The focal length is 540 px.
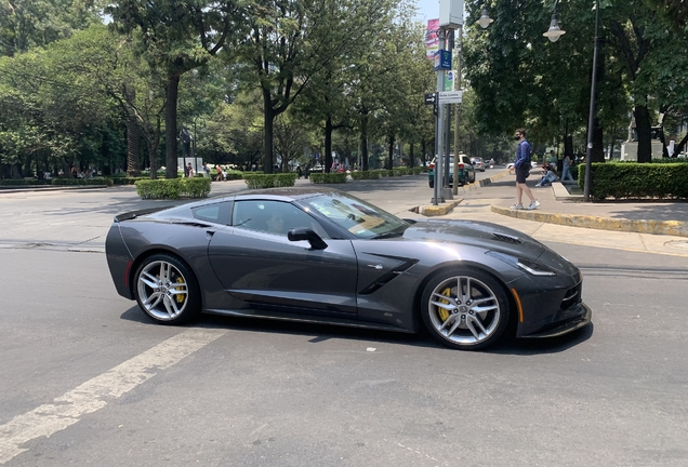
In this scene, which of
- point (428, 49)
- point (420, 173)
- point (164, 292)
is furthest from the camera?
point (420, 173)

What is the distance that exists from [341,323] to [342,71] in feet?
91.8

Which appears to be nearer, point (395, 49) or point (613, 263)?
point (613, 263)

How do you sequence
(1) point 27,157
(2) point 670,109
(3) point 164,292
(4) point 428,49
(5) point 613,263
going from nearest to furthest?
1. (3) point 164,292
2. (5) point 613,263
3. (4) point 428,49
4. (2) point 670,109
5. (1) point 27,157

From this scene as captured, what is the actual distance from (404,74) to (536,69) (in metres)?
11.5

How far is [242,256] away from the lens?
16.2ft

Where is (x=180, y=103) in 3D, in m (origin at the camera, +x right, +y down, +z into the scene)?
(-12.74, -10.13, 41.62)

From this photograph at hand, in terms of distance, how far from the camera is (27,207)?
1948cm

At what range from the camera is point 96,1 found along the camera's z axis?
2098 centimetres

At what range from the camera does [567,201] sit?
50.3ft

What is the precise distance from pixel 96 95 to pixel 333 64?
18.4 m

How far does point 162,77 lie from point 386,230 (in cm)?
2437

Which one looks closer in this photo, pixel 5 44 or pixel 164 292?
pixel 164 292

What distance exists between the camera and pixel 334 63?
27312 mm

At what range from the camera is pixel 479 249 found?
441cm

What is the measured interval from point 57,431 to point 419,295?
2.72 meters

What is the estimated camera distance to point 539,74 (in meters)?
27.6

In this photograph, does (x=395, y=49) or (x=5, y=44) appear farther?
(x=5, y=44)

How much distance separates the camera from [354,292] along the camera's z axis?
15.0ft

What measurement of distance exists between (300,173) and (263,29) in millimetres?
31026

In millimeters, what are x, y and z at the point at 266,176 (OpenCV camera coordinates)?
(-3785, -2779, 26203)

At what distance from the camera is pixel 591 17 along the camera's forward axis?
64.1 ft

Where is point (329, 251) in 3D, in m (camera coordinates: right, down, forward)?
(-0.13, 0.16, 4.66)
